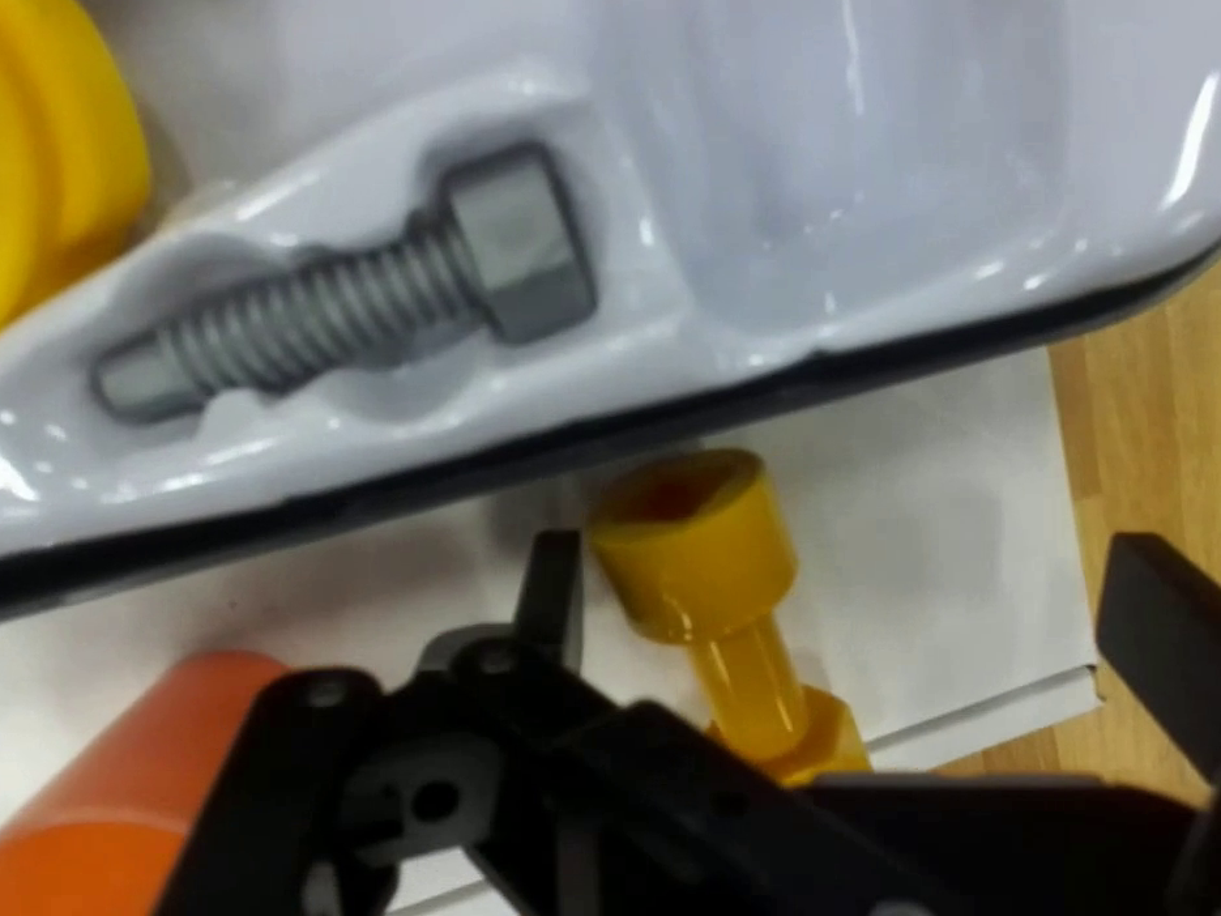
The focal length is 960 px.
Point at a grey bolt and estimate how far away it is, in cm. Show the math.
Position in the image: (354, 303)
Endpoints: (92, 386), (573, 226)
Apparent span = sqrt((573 - 92)**2 + (386 - 226)**2) = 507 px
Actual span ~ 5.4 cm
Depth = focal length * actual span / apparent span = 960 * 5.4 / 507 = 10.2 cm
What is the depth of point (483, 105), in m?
0.097
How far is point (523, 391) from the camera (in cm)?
10.2
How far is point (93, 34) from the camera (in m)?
0.103
